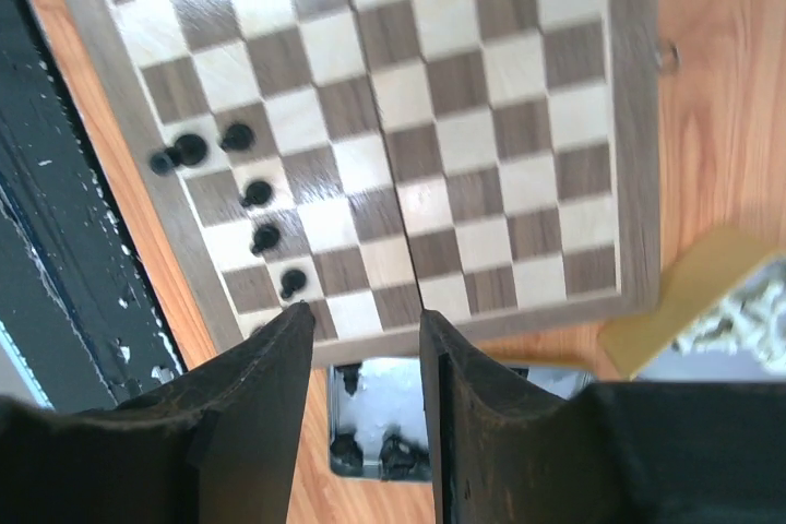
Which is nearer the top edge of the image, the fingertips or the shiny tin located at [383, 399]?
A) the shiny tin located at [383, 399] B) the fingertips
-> B)
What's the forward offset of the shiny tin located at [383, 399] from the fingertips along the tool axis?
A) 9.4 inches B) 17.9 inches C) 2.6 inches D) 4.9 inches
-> C)
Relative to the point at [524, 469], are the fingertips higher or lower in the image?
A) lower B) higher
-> B)
